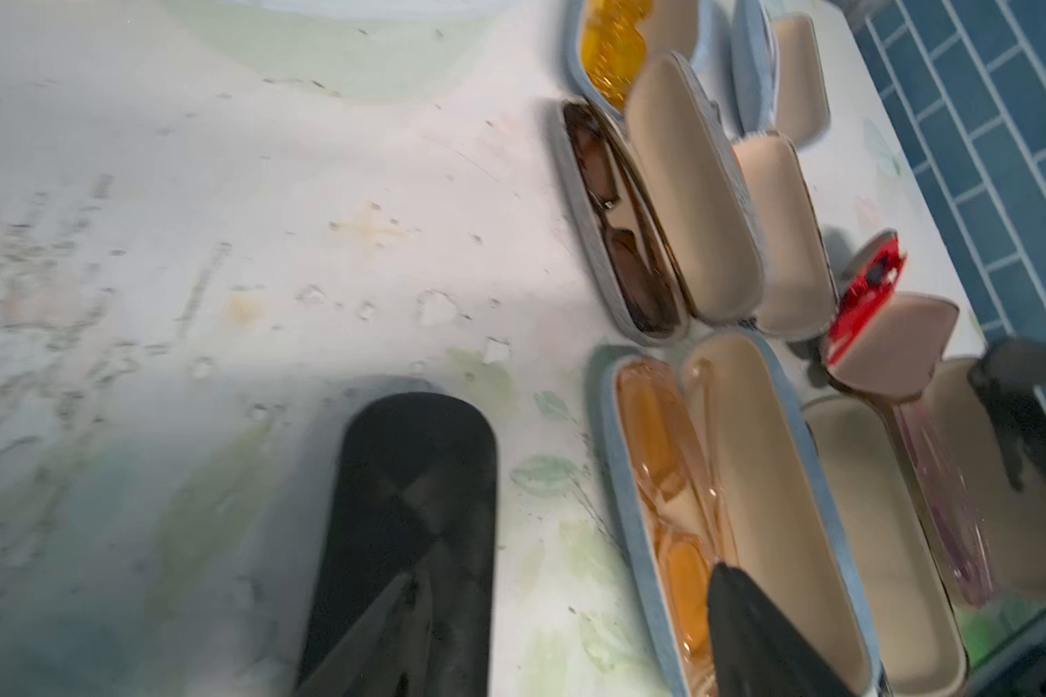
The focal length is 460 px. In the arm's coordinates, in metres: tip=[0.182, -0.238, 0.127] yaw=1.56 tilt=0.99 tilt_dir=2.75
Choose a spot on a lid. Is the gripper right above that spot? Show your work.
Lid: pixel (799, 305)
Going straight down, the gripper lands at: (447, 553)
Error right in the image ≈ 0.221 m
Error up in the image ≈ 0.136 m
Image right, in the arm's axes = (cos(yaw), sin(yaw)) = (cos(1.56), sin(1.56)) = (0.011, 1.000)
Image up, in the arm's axes = (-sin(yaw), cos(yaw)) = (-1.000, 0.011)
Move = error right * image right + error up * image up = 0.221 * (0.011, 1.000) + 0.136 * (-1.000, 0.011) = (-0.134, 0.222) m
New position = tip + move = (0.182, -0.238) + (-0.134, 0.222) = (0.048, -0.016) m
Distance to move = sqrt((-0.134)^2 + 0.222^2) = 0.259 m
Lined up (within 0.02 m)? 0.259 >= 0.02, so no
